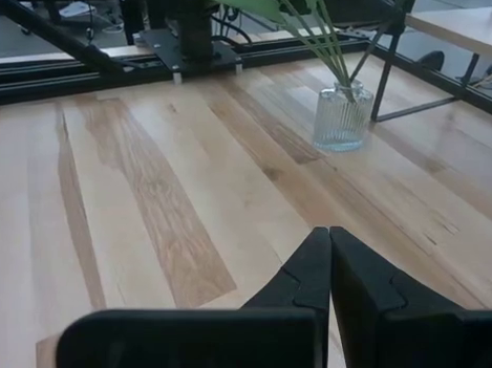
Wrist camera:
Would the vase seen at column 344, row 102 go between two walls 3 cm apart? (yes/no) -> No
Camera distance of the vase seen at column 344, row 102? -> 39.7 cm.
